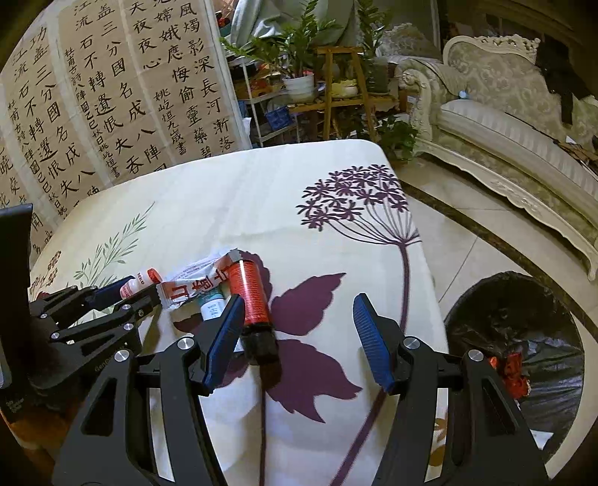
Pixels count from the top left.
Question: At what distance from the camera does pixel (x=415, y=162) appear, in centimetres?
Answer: about 134.7 centimeters

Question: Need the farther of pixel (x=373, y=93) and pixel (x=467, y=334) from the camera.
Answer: pixel (x=373, y=93)

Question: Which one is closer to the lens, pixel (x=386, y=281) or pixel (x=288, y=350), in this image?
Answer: pixel (x=288, y=350)

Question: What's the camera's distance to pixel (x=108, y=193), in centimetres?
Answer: about 38.0 centimeters

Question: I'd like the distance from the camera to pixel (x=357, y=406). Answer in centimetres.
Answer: about 10.1 centimeters

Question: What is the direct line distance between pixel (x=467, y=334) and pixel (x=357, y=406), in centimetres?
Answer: about 21.4 centimeters

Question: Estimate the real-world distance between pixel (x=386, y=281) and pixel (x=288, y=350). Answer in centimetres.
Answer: about 8.0 centimeters

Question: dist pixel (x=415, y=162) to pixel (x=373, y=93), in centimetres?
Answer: about 60.5 centimeters

